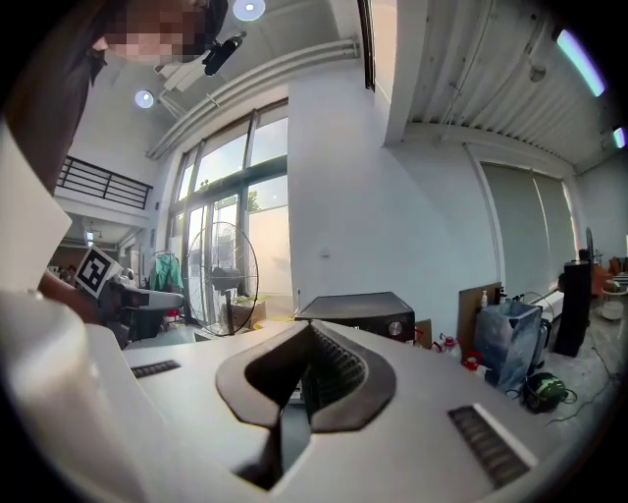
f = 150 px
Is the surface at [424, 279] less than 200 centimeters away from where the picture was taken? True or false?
True
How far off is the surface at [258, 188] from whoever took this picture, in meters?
2.297 meters
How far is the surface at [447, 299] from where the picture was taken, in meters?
1.174 meters
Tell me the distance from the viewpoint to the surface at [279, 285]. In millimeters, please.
2038 millimeters
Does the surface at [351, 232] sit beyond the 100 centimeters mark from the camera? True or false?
True
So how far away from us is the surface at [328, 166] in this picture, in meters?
1.602 meters
